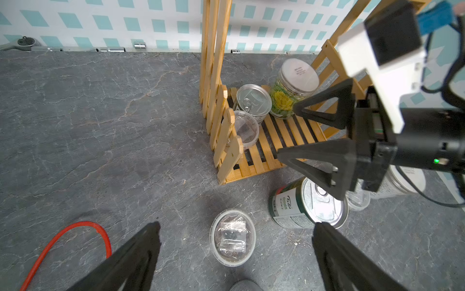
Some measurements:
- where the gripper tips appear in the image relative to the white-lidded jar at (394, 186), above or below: Below
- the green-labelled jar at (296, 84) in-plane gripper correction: Right by 0.120 metres / up by 0.037 metres
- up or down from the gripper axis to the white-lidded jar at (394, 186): Down
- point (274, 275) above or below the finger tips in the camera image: Below
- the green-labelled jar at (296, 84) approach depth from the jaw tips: 0.268 metres
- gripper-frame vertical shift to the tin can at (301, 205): Down by 0.089 metres
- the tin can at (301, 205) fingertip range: 0.164 metres
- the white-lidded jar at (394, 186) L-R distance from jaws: Right by 0.309 metres
